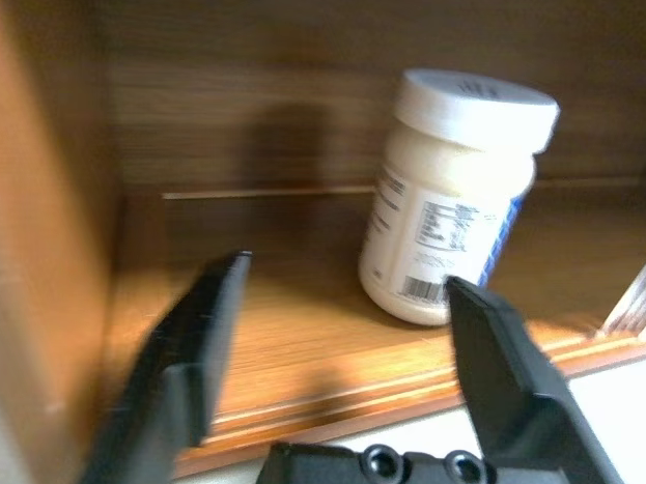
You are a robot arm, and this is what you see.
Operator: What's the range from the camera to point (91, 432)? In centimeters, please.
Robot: 10.7 centimeters
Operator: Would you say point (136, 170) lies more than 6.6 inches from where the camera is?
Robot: yes
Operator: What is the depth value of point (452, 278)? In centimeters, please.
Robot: 11.5 centimeters
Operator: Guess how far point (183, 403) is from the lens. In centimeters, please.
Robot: 7.3 centimeters
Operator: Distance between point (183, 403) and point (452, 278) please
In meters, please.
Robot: 0.077 meters
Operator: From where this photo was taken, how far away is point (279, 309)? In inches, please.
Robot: 6.7 inches
